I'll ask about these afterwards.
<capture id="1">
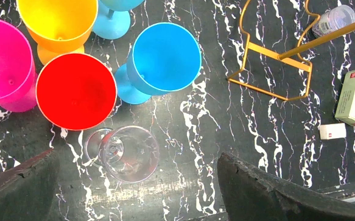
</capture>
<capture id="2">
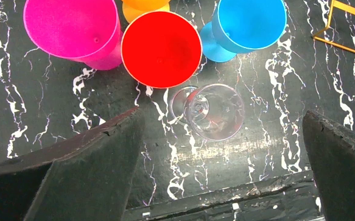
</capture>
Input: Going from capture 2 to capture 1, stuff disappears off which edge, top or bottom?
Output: bottom
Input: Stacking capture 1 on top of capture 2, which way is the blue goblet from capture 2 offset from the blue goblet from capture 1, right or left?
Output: right
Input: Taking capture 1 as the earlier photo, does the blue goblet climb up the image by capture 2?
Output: yes
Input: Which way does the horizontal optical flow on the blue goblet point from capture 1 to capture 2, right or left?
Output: right
